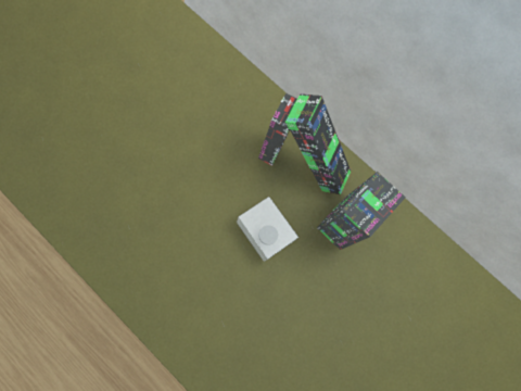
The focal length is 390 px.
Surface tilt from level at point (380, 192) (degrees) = 0°
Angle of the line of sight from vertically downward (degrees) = 18°
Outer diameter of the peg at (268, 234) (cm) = 3.5 cm
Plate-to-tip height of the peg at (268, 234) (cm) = 0.9 cm
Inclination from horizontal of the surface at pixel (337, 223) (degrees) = 90°
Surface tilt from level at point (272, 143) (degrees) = 90°
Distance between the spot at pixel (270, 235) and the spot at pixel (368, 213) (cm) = 17.5 cm
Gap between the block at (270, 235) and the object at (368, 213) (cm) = 5.7 cm
